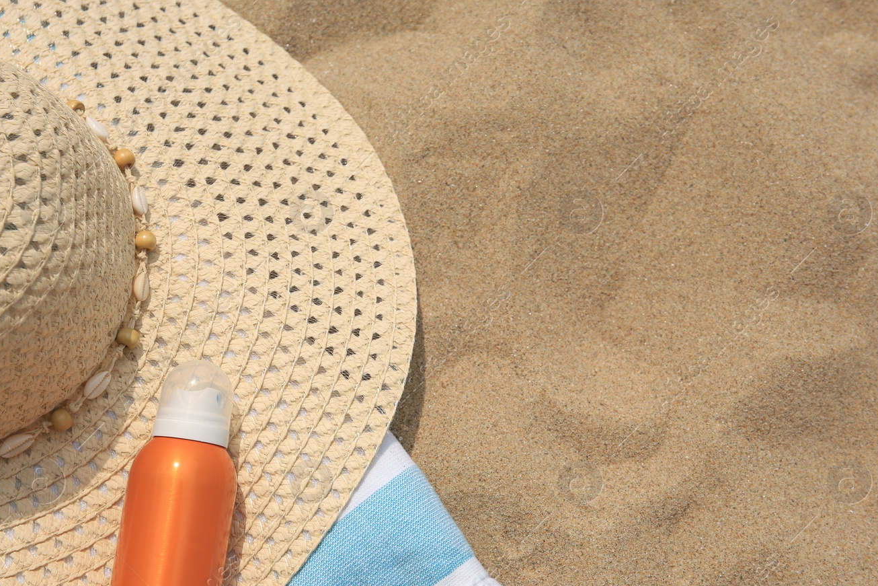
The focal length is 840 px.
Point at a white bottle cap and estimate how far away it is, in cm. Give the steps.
Pixel: (196, 404)
Endpoints: (188, 438), (204, 360)
Size in the image = sqrt((204 - 188)^2 + (438 - 360)^2) = 80 px
True size ≈ 4.5 cm
Distance from the camera = focal length * true size / size in the image = 840 * 4.5 / 80 = 47.2 cm
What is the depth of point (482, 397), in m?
0.647
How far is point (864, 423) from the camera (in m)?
0.642
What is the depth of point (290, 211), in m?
0.543
